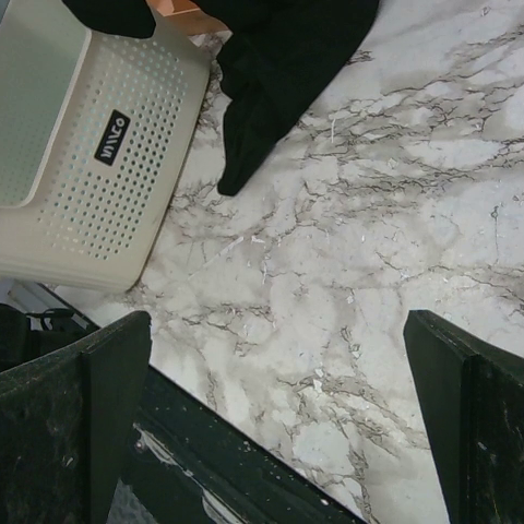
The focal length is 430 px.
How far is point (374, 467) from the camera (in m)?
0.324
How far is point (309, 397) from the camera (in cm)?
36.9
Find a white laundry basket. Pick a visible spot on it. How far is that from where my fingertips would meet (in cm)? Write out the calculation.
Where the fingertips would meet: pixel (278, 316), depth ≈ 14.9 cm
White laundry basket: pixel (67, 158), depth ≈ 42.8 cm
Ahead = object depth − fingertip depth = 42.8 − 14.9 = 27.9 cm
Right of the fingertips ≈ -22.5 cm
Down from the fingertips ≈ -12.4 cm
Total distance = √(ahead² + right² + down²) = √(27.9² + (-22.5)² + (-12.4)²) = 37.9 cm
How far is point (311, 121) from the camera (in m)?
0.441
